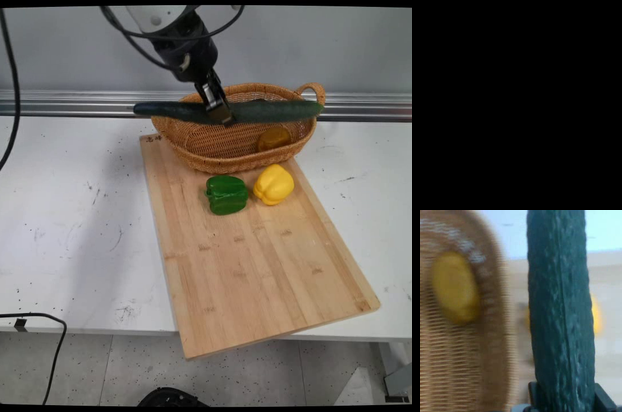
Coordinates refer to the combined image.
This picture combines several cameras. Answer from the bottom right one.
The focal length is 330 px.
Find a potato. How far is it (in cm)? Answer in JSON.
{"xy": [455, 287], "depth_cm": 37.9}
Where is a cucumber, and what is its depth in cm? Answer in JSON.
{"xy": [560, 325], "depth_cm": 15.0}
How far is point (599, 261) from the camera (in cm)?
43.9
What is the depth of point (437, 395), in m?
0.408
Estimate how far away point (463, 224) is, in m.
0.403
